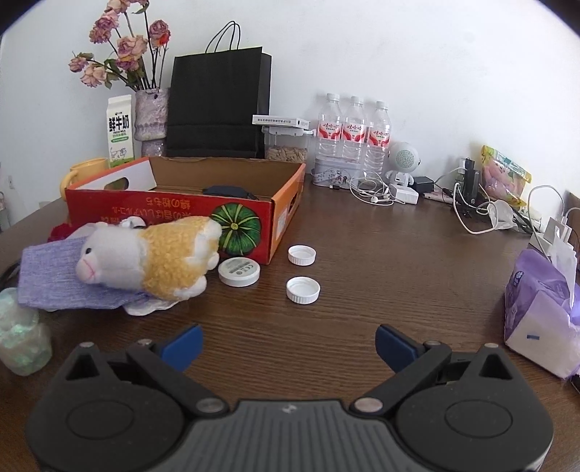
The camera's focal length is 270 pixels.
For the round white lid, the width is 4 centimeters.
